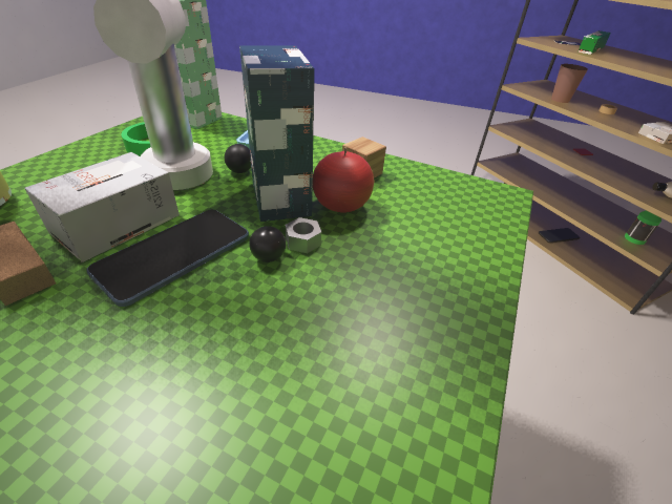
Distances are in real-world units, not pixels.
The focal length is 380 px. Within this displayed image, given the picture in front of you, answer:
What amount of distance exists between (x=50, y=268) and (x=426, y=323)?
392 mm

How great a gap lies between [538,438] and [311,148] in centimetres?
90.1

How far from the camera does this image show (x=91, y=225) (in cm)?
39.3

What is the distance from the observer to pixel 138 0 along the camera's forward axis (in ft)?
1.260

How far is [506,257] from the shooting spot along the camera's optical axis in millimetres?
450

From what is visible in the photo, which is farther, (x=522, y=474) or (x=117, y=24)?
(x=522, y=474)

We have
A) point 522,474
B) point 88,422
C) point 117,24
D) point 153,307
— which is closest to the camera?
point 88,422

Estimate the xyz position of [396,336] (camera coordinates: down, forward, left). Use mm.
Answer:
(79, 351, -56)

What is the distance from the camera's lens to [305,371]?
1.041 feet

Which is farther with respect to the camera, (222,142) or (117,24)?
(222,142)

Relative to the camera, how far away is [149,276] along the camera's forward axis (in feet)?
1.249

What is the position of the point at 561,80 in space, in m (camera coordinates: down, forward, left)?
(-0.587, 1.284, -0.770)

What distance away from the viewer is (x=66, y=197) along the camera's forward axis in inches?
15.21

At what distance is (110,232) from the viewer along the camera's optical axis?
1.356 feet

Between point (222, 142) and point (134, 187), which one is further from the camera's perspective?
point (222, 142)

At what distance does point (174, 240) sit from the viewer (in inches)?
16.79

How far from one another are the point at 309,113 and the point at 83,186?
25.6 cm

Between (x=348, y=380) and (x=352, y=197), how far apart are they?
9.05 inches

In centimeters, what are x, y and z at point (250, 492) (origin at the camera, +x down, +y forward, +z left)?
(15.8, 24.6, 5.6)

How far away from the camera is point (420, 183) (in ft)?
1.898

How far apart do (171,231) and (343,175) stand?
21.3 centimetres

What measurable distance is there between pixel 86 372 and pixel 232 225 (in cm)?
21.3

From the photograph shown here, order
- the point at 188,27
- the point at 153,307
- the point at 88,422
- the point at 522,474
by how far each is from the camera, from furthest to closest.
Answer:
the point at 522,474 → the point at 188,27 → the point at 153,307 → the point at 88,422
